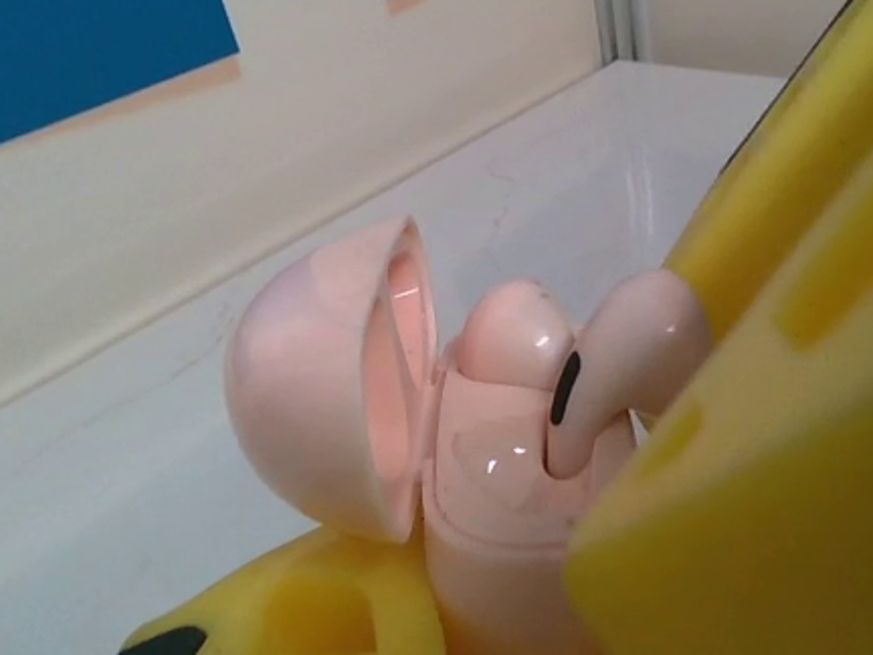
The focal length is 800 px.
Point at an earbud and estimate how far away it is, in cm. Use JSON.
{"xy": [647, 338], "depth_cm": 7.6}
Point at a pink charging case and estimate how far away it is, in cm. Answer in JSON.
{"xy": [360, 425], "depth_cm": 6.4}
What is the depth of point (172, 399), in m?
0.427
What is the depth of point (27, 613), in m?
0.317
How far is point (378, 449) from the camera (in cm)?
6.9
